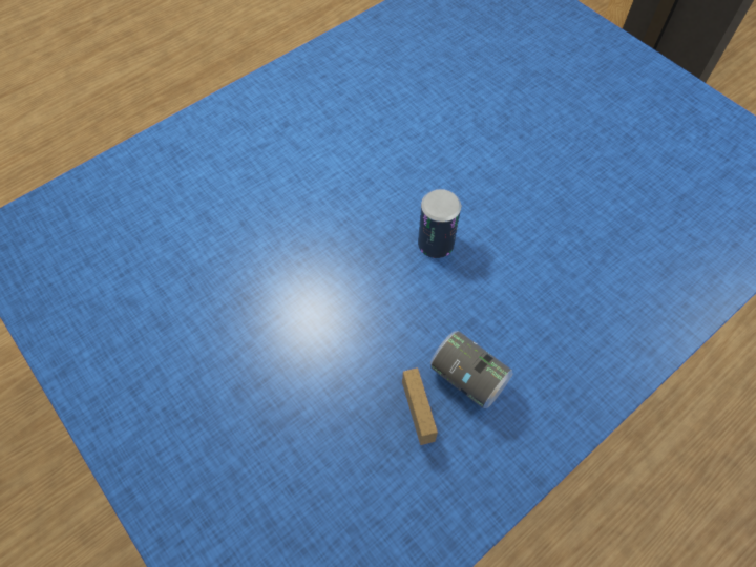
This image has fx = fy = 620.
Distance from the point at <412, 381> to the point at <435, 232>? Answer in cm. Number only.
25.7
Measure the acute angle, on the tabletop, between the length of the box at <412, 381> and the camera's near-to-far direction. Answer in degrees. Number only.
14
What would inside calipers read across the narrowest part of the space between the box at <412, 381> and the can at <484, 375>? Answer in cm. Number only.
2.2
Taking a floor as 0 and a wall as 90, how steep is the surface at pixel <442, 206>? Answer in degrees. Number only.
0
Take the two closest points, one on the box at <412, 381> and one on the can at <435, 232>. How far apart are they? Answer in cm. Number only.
23.1
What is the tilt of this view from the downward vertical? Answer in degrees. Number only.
30
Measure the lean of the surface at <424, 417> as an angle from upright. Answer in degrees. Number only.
90
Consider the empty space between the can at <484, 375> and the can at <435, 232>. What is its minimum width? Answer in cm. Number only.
16.4
